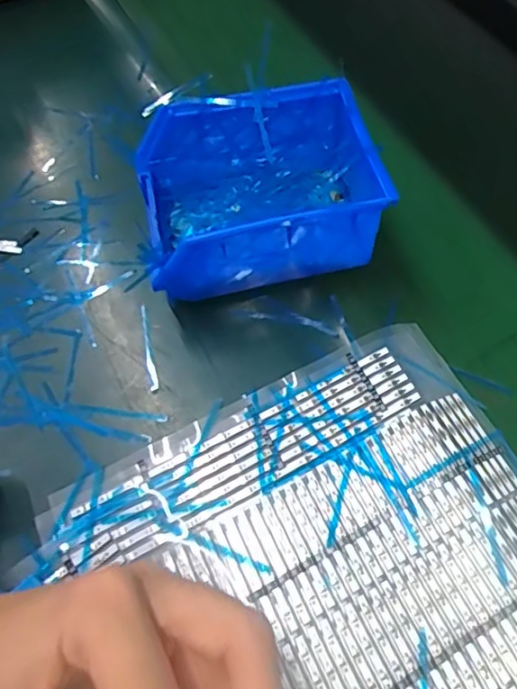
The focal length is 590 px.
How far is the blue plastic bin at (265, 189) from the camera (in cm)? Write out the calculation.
Edge pixels: (146, 214), (391, 179)
True size ≈ 15.5 cm
Size in the image = √((391 − 146)² + (214 − 179)²) = 247 px
Distance = focal length × true size ÷ size in the image = 590 × 15.5 ÷ 247 = 37.0 cm
